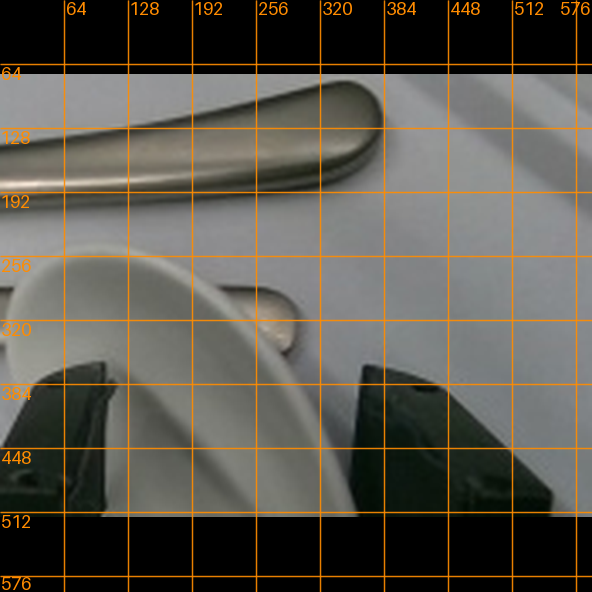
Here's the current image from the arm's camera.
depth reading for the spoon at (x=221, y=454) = 8.9 cm
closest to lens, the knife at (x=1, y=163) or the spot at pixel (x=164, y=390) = The spot at pixel (x=164, y=390)
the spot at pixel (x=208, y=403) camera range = 9.1 cm
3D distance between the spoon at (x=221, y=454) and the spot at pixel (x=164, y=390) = 1.1 cm
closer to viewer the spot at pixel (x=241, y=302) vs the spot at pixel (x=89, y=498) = The spot at pixel (x=89, y=498)
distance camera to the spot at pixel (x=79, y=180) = 12.7 cm
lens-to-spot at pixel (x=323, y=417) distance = 11.3 cm
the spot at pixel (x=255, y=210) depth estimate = 12.9 cm
